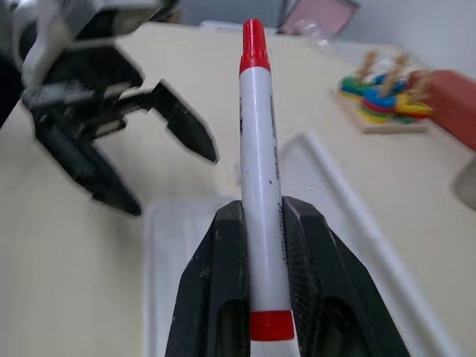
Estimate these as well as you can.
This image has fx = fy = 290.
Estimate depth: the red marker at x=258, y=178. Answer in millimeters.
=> Roughly 96 mm.
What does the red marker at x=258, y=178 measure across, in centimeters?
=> Roughly 1.3 cm.
